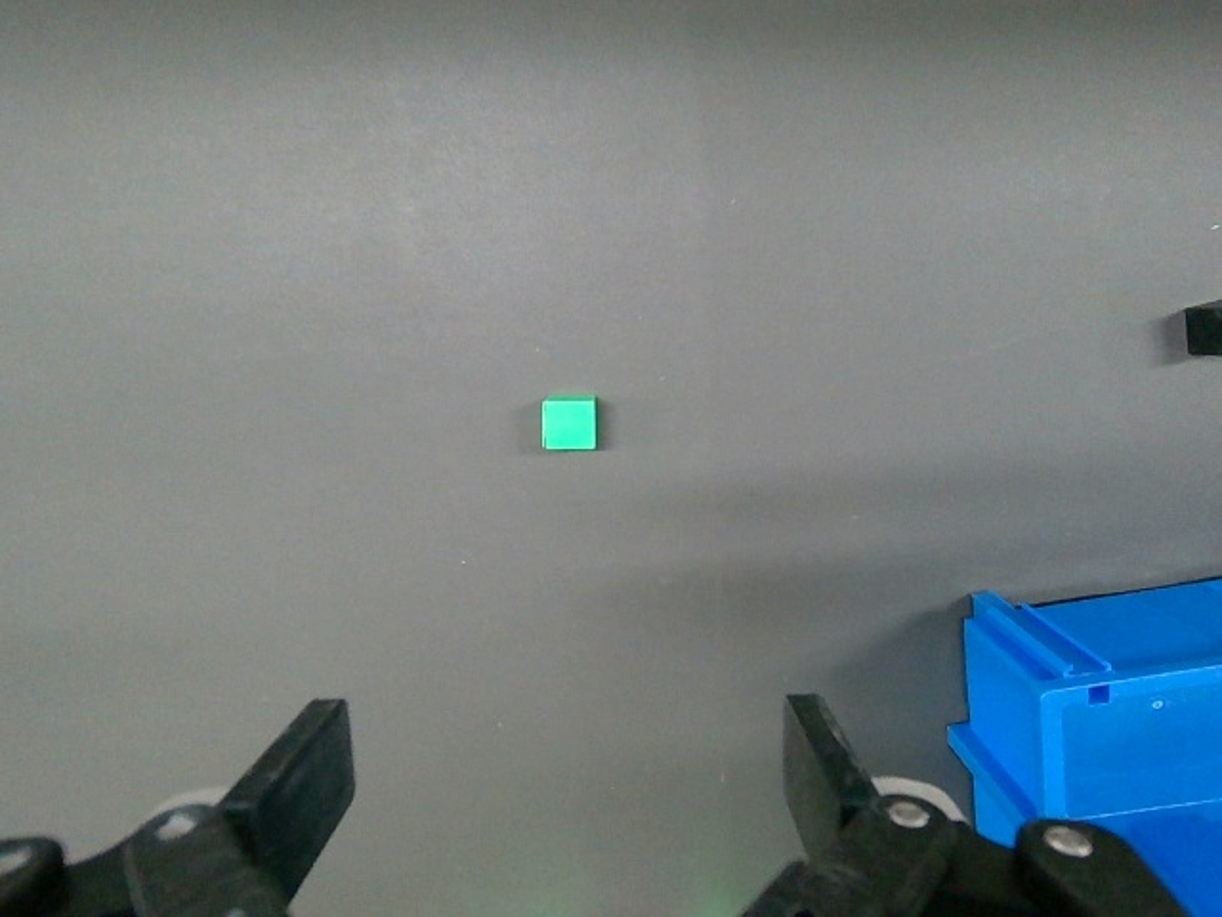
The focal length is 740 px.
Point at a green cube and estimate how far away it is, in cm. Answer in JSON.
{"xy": [568, 425], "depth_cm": 54.3}
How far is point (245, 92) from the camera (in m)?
0.513
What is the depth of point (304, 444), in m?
0.567
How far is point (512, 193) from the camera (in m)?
0.529
